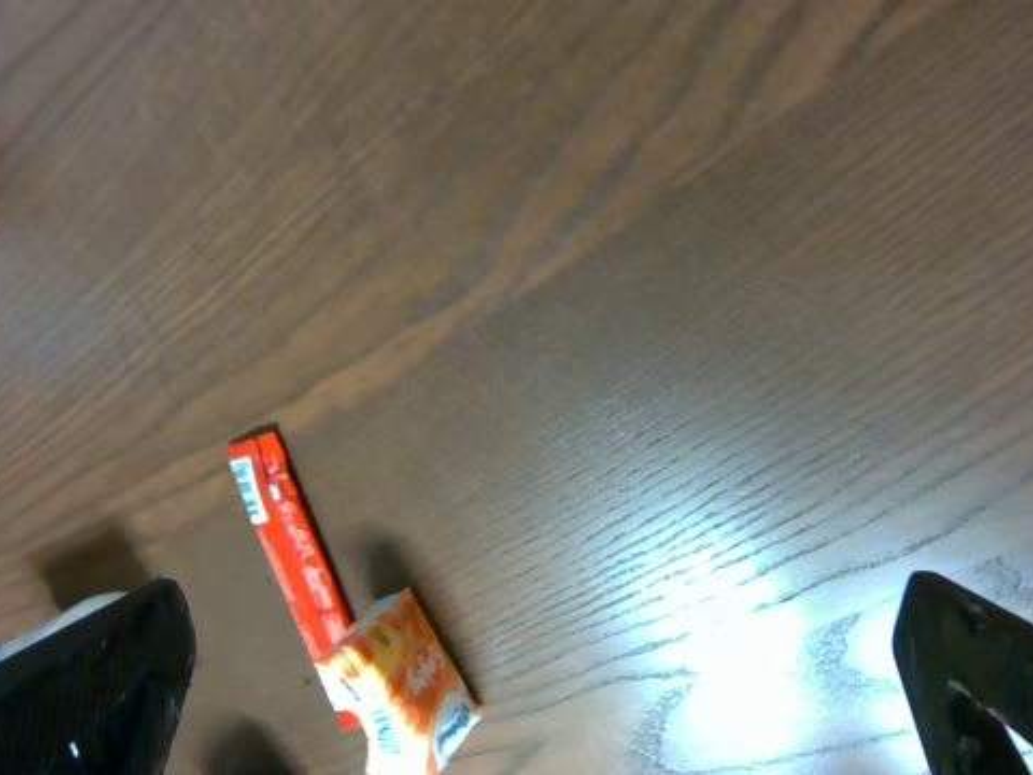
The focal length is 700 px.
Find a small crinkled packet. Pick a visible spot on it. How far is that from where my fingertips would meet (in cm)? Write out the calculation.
Where the fingertips would meet: at (530, 641), depth ~ 9.5 cm
Small crinkled packet: at (392, 679), depth ~ 29.6 cm
Ahead = object depth - fingertip depth = 29.6 - 9.5 = 20.1 cm
Right of the fingertips ~ -5.9 cm
Down from the fingertips ~ 9.0 cm
Total distance = sqrt(ahead**2 + right**2 + down**2) = sqrt(20.1**2 + (-5.9)**2 + 9.0**2) = 22.8 cm
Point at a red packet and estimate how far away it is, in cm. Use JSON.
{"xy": [276, 506], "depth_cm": 33.7}
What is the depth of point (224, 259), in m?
0.325
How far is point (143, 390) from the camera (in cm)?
35.7
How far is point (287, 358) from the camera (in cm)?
32.7
